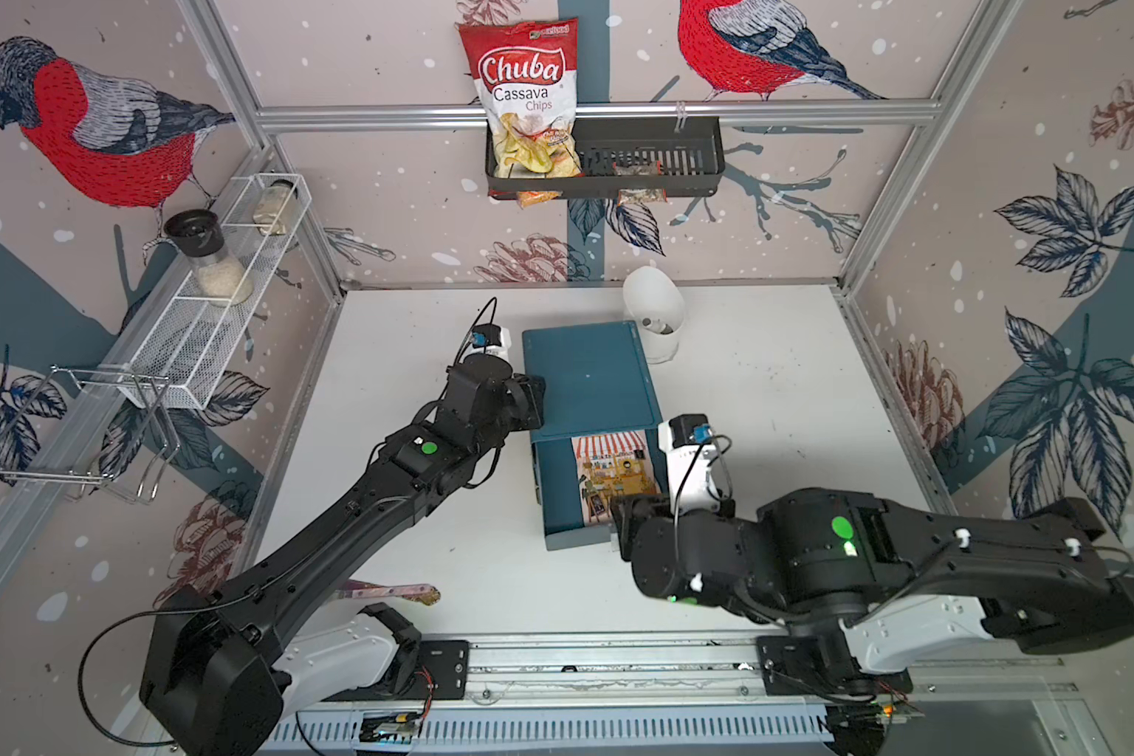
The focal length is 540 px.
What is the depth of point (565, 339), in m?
0.841
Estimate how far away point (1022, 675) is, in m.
0.737
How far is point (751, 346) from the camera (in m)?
1.107
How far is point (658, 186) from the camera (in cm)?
92.3
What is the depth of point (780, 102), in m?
0.962
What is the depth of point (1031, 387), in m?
0.789
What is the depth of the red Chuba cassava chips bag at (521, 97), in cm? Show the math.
Physical size ≈ 23.7 cm
Endpoints: (518, 18), (524, 176)
Size in pixels = √((524 - 518)² + (176 - 18)²) = 158 px
Depth = focal length · physical size / size in pixels = 540 · 23.7 / 158 = 81.0 cm
